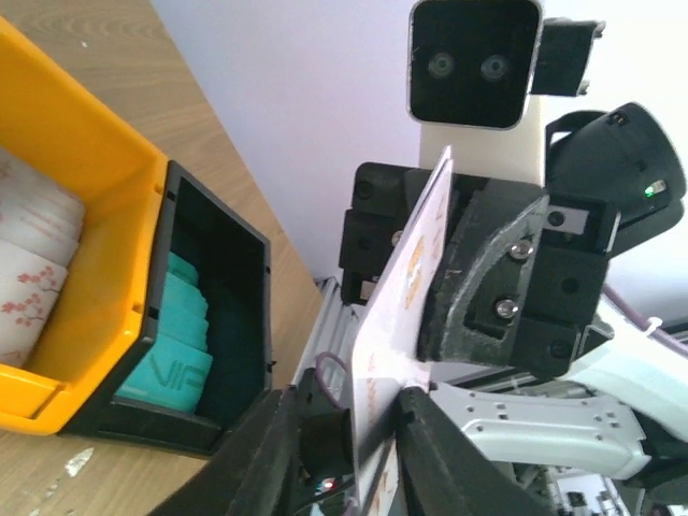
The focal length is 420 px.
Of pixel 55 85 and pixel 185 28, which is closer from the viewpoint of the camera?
pixel 55 85

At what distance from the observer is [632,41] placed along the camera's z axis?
18.34 inches

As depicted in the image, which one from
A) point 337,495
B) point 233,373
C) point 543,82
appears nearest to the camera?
point 543,82

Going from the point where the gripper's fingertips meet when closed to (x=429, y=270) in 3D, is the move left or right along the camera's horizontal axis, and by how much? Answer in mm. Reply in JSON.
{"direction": "right", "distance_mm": 18}

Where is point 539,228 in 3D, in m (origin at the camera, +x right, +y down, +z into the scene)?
(0.065, -0.011, 0.138)

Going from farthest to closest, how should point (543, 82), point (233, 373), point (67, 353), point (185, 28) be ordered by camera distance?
point (185, 28)
point (233, 373)
point (67, 353)
point (543, 82)

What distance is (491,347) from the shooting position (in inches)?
5.44

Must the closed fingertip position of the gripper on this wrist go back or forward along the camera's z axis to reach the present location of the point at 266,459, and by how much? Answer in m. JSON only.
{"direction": "back", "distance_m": 0.028}

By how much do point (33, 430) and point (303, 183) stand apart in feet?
1.560

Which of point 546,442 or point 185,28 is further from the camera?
point 185,28

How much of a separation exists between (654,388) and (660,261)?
0.379m

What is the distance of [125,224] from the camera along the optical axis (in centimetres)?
26.4

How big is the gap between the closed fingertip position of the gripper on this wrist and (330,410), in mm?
455

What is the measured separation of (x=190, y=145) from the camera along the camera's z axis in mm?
471

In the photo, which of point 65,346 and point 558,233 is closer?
point 558,233

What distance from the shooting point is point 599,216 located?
155mm

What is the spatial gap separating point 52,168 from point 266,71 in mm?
356

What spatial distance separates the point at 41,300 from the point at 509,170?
0.848 ft

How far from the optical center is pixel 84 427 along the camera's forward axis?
22.4cm

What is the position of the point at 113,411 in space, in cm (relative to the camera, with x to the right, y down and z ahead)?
(-12.7, 8.2, 23.1)

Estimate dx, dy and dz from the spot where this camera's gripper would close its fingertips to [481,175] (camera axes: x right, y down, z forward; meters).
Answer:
(0.053, -0.068, 0.068)

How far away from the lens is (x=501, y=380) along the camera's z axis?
68.8 centimetres

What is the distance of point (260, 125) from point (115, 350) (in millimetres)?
446

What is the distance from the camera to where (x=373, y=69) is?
53.8 centimetres

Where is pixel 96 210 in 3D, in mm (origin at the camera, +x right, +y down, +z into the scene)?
(-171, -36, 290)

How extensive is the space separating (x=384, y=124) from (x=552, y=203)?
0.441 m

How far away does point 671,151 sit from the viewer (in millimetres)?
192
